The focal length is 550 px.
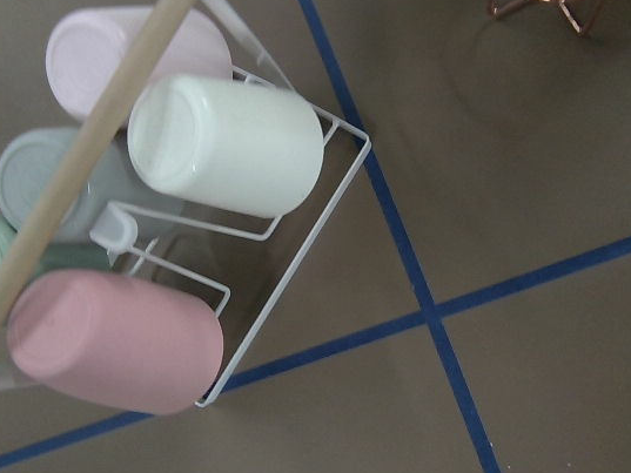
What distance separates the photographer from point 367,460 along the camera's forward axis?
361 mm

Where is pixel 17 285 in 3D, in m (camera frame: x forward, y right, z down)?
(0.237, -0.131, 0.022)

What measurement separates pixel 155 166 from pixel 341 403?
207 millimetres

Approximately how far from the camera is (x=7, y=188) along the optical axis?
26.5 cm

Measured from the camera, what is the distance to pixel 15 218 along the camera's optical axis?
0.26 metres

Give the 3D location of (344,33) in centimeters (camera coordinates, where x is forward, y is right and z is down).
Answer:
(40.3, 2.1, -14.8)

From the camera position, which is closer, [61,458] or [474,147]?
[474,147]

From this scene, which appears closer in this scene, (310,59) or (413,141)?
(413,141)

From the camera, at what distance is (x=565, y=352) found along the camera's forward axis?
1.125ft

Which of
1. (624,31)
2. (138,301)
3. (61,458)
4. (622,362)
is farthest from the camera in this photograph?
(61,458)

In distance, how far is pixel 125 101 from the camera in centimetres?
23.2

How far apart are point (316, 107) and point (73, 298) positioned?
0.715ft

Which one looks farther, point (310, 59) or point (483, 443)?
point (310, 59)

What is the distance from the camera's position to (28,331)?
25.1cm

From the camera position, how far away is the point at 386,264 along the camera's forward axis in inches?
14.75

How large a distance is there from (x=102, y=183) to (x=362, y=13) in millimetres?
240

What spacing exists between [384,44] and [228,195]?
0.19 meters

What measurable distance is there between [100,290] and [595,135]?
31.2 centimetres

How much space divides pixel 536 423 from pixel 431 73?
24.1 centimetres

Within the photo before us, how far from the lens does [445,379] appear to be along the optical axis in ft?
1.17

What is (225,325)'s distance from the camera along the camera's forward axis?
39.4 centimetres

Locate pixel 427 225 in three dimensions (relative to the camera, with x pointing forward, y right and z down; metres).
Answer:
(0.372, 0.075, -0.007)

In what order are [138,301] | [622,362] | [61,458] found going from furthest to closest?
[61,458] → [622,362] → [138,301]
